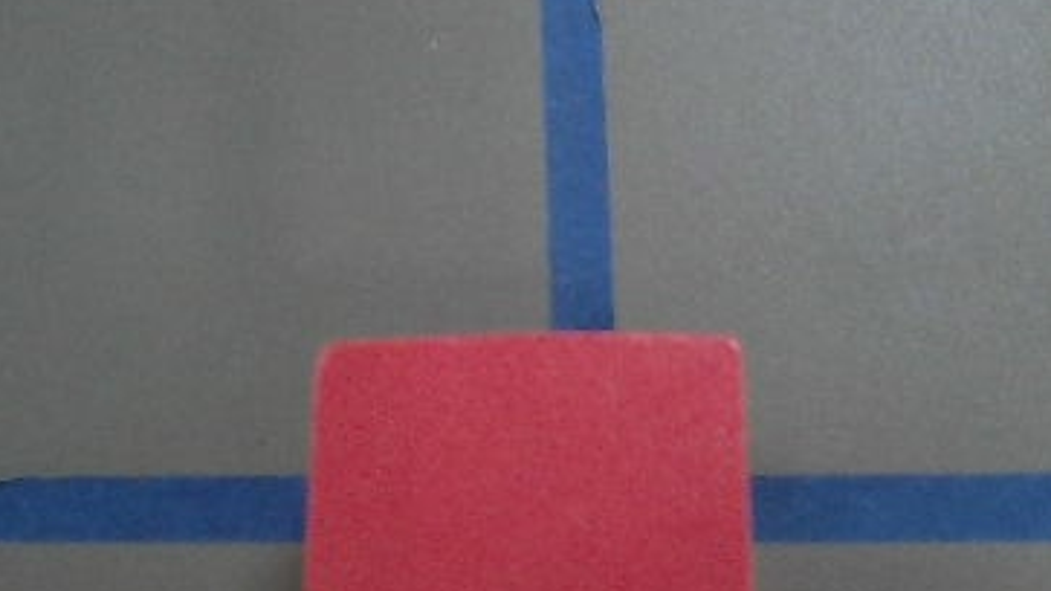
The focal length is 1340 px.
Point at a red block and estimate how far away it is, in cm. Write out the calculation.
Pixel: (528, 522)
Opposite edges: (308, 562), (748, 562)
Size in pixels = 748 − 308 = 440 px
Real size ≈ 5.0 cm
Distance = focal length × real size / size in pixels = 1340 × 5.0 / 440 = 15.2 cm
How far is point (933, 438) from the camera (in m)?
0.199
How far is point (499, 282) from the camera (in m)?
0.210
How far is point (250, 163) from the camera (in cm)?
21.8
